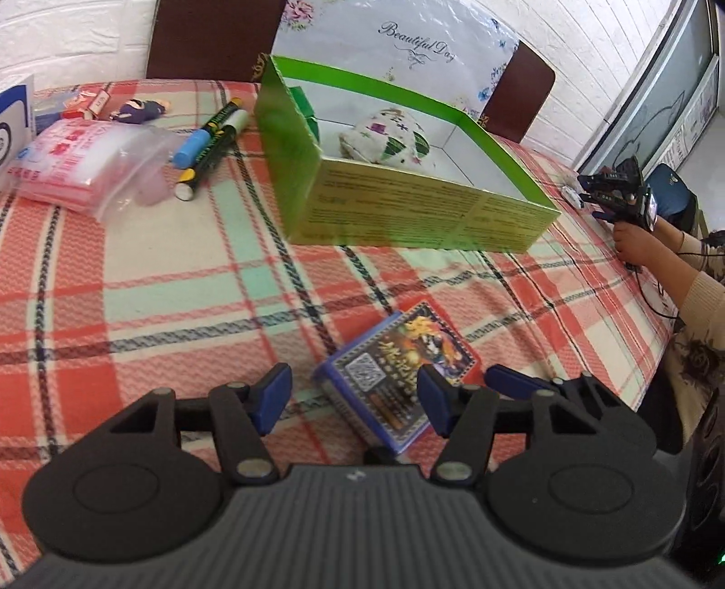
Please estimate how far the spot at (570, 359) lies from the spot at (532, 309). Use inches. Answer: 2.4
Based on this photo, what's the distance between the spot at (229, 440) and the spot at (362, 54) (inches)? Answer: 21.4
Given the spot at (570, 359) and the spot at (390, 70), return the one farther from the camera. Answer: spot at (390, 70)
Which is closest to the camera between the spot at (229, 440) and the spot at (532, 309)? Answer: spot at (229, 440)
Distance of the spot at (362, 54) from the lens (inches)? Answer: 17.1
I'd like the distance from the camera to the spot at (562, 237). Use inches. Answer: 17.4
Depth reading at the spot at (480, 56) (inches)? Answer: 20.0
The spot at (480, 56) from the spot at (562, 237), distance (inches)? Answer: 15.2
